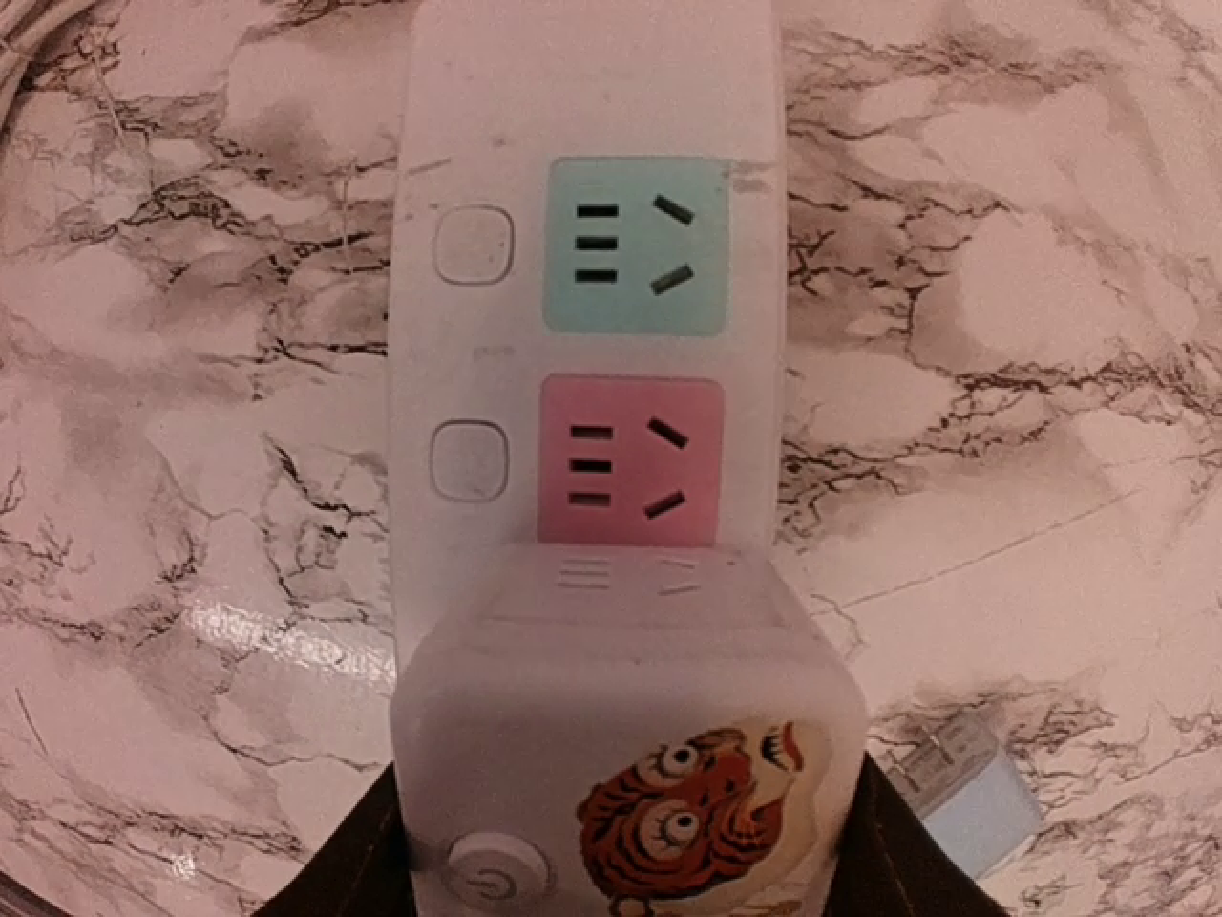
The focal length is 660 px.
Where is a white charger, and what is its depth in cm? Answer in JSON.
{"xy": [631, 725], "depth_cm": 6.7}
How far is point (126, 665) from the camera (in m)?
0.168
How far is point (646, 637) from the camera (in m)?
0.078
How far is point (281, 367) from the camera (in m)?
0.156
